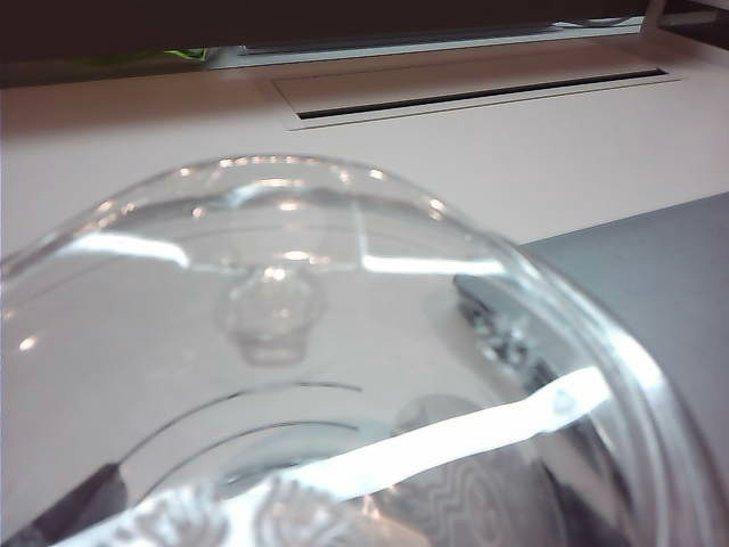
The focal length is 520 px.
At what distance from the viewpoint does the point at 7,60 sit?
37.7cm

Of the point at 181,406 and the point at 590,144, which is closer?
the point at 181,406

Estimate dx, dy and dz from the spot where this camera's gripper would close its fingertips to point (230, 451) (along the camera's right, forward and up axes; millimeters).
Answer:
(-38, 75, -20)

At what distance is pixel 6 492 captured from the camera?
0.154 metres

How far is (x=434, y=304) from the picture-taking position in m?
0.223

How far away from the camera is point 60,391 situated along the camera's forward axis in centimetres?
18.5

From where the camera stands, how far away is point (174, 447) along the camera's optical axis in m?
0.170

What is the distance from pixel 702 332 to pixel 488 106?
28.8 centimetres

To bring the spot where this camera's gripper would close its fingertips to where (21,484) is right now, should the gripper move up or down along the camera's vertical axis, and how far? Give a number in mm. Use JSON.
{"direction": "down", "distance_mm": 26}

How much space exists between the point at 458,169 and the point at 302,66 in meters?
0.239

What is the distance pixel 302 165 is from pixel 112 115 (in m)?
0.175

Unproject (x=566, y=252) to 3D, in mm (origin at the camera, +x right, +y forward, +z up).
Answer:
(85, 229, 10)

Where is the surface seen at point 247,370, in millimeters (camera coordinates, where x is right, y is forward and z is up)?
(-48, 196, -36)

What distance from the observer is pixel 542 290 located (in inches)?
8.35

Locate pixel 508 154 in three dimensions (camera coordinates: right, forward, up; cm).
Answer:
(9.3, 35.7, 8.3)

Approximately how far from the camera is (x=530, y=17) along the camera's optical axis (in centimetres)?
53.3

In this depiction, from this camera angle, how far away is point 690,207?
0.264m

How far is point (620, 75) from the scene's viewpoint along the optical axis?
498 mm

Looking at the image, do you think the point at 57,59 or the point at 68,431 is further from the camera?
the point at 57,59

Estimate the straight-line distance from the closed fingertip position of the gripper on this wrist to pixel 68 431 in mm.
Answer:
121

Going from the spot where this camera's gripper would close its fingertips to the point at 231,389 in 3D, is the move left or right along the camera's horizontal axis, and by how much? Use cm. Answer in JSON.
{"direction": "left", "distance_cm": 4.3}

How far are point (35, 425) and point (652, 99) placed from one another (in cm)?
49.5

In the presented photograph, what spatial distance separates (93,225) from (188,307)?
3.46 inches

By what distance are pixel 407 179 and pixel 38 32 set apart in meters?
0.292

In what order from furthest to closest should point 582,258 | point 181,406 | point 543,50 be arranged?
point 543,50 > point 582,258 > point 181,406

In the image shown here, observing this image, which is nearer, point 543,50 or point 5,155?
point 5,155

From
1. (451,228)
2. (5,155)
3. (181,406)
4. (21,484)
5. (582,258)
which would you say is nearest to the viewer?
(21,484)
